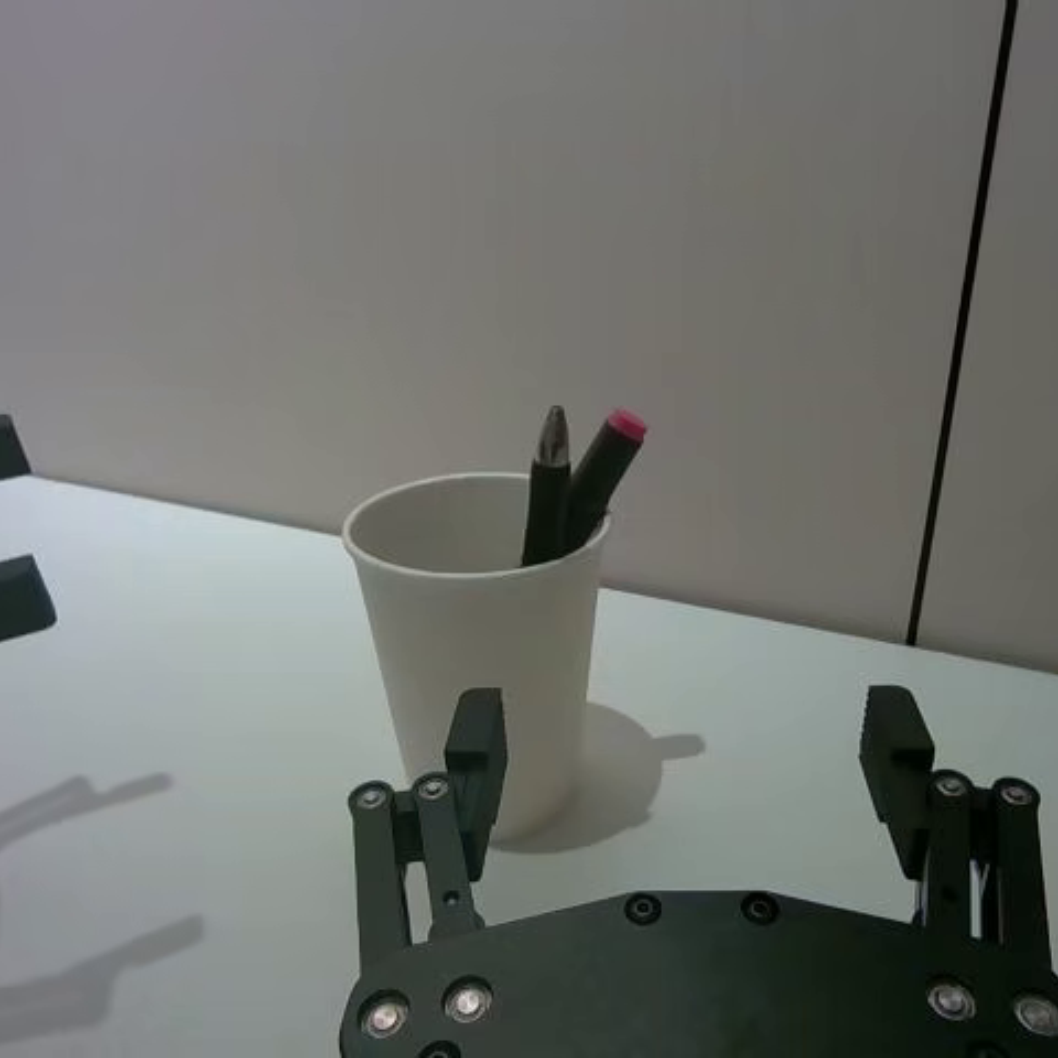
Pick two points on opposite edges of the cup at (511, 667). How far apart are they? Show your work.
Physical size ~ 12.9 cm
Edge pixels: (460, 474), (551, 815)
Apparent size = sqrt((551 - 460)**2 + (815 - 474)**2) = 353 px
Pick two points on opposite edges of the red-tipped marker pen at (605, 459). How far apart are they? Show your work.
Physical size ~ 4.8 cm
Edge pixels: (564, 540), (630, 413)
Apparent size = sqrt((630 - 564)**2 + (540 - 413)**2) = 143 px
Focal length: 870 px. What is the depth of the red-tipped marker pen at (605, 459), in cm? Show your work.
Depth = focal length * physical size / apparent size = 870 * 4.8 / 143 = 29.2 cm
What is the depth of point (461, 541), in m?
0.327
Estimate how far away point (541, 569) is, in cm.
25.6
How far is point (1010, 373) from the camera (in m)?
0.376
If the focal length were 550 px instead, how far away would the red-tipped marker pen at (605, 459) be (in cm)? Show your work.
Depth = focal length * physical size / apparent size = 550 * 4.8 / 143 = 18.5 cm
